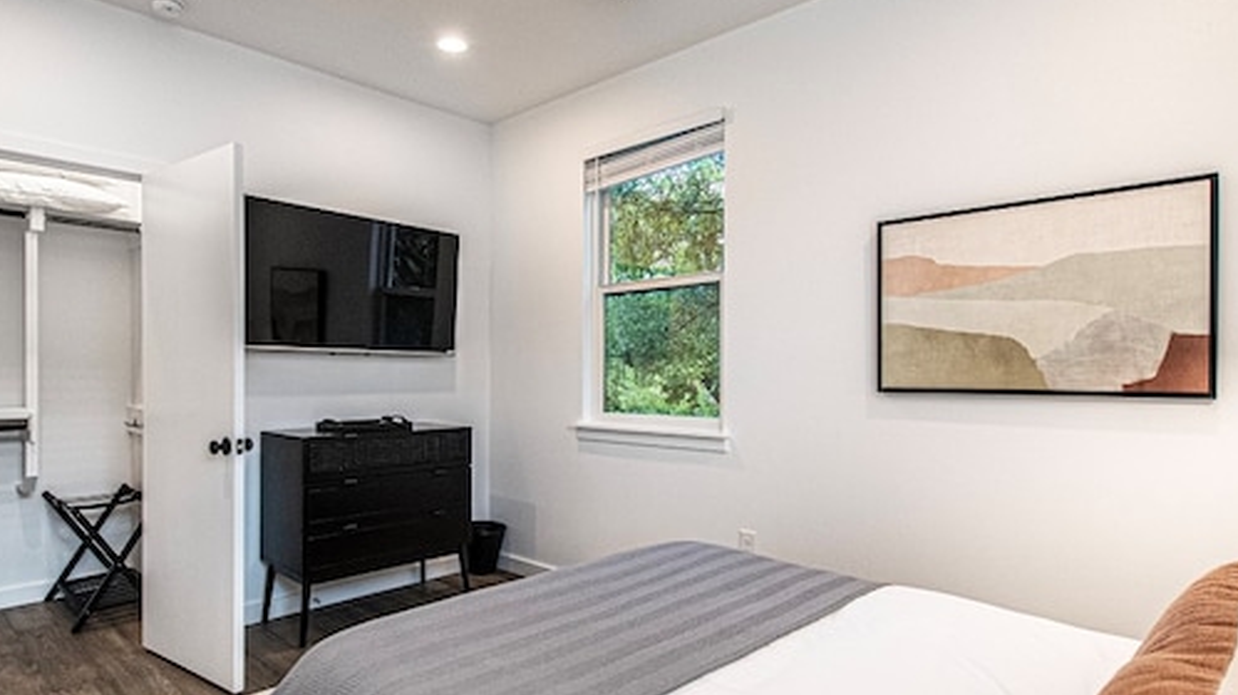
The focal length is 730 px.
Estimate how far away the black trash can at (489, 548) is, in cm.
433.6
